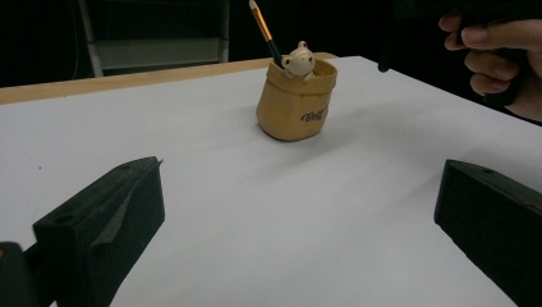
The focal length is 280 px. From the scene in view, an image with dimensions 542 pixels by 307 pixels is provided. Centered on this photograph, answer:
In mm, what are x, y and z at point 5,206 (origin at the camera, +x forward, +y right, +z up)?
(200, -192, -38)

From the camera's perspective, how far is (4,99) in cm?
34.6

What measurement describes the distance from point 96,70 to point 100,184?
5.456 feet

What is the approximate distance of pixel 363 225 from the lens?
0.233 m

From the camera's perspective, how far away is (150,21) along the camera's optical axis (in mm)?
1503

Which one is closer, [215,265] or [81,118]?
[215,265]

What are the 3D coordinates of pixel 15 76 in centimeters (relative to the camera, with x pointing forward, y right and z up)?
(127.3, -118.0, 36.0)

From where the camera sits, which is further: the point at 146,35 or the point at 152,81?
the point at 146,35

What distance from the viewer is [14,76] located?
1.272m

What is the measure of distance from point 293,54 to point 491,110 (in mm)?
431

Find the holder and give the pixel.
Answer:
(294,104)

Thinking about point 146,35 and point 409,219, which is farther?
point 146,35

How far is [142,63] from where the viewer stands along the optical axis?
158.7cm

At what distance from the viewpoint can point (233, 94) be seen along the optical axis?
405 millimetres

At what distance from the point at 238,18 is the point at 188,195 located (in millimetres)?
1687

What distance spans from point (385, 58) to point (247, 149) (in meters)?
0.165

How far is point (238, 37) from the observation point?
174.6 cm

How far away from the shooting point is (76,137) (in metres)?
0.275
